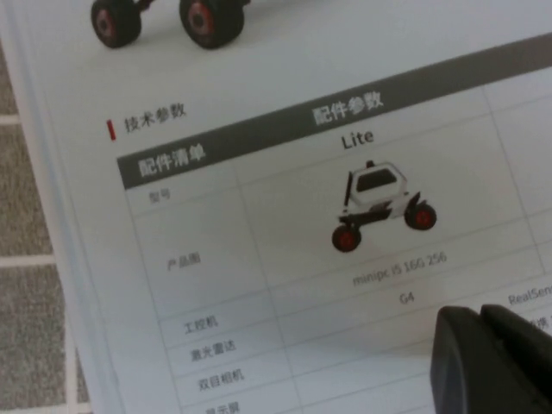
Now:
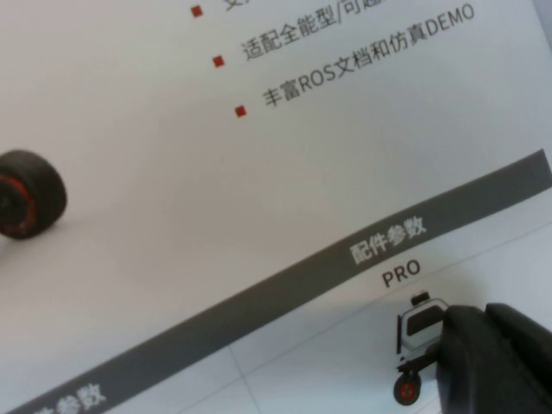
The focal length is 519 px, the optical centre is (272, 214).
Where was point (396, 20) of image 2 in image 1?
out of view
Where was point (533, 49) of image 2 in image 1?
out of view
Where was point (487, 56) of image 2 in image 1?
out of view
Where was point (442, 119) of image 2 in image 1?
out of view
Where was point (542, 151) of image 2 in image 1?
out of view
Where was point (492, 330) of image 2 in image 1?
on the gripper
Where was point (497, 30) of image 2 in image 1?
out of view
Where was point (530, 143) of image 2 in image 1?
out of view
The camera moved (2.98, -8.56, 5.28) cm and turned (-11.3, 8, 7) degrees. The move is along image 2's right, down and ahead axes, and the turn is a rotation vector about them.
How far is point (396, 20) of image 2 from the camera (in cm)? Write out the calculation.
In image 1: out of view, so can't triangulate
Depth ≈ 12.8 cm
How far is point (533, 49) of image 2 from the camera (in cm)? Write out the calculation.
In image 1: out of view, so can't triangulate
Depth ≈ 13.6 cm
